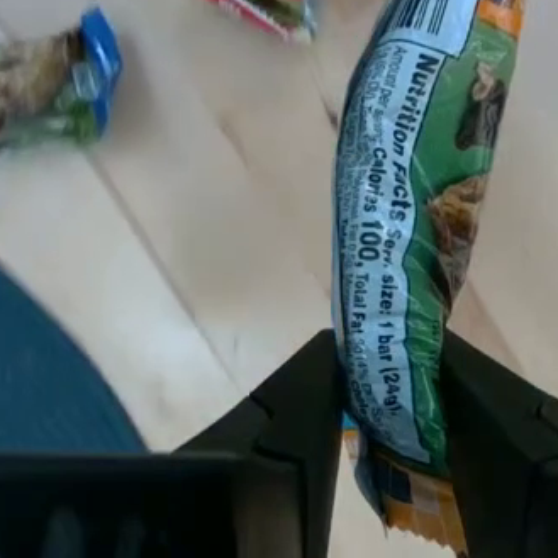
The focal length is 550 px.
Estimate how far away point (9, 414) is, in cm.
19.1
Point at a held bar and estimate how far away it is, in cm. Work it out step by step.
Position in the image: (419, 217)
Edges: (333, 230), (473, 246)
Apparent size = √((473 − 333)² + (246 − 230)²) = 141 px
True size ≈ 2.1 cm
Distance = focal length × true size ÷ apparent size = 550 × 2.1 ÷ 141 = 8.2 cm
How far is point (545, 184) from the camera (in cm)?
19.1
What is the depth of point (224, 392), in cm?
19.5
